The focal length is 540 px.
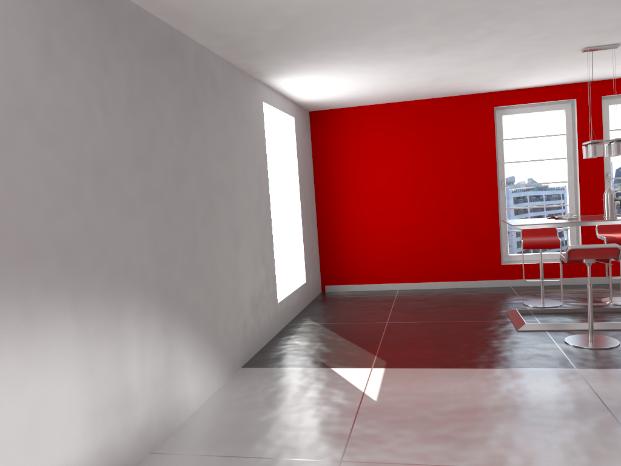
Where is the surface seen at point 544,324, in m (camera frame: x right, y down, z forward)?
(2.20, 0.86, 5.05)

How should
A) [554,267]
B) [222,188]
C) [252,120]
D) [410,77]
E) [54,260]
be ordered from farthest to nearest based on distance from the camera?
[554,267] > [410,77] > [252,120] > [222,188] > [54,260]

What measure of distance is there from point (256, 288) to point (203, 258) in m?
1.18

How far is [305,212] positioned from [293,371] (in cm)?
308

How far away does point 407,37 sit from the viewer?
14.0 feet

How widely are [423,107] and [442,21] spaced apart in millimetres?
3422

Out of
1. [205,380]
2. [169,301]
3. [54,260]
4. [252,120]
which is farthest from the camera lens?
[252,120]

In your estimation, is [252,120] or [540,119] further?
[540,119]

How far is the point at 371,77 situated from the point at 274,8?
8.08ft

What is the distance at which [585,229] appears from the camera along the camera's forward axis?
6984 millimetres

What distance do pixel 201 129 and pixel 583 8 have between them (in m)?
2.90

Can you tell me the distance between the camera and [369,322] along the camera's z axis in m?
5.79

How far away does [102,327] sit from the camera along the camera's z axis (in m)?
2.70

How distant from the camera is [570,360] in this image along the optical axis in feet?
13.6

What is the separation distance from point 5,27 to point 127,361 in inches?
67.0

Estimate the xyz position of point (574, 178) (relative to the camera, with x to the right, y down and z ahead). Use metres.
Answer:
(3.46, -0.72, 7.06)

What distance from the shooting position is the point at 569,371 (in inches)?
154

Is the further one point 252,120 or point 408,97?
point 408,97

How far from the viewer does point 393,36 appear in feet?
13.9

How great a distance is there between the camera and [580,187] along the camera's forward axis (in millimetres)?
6957

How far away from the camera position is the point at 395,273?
7.57 meters

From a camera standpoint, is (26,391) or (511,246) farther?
(511,246)

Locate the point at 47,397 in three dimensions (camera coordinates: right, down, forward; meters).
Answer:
(-1.12, 0.70, 2.30)
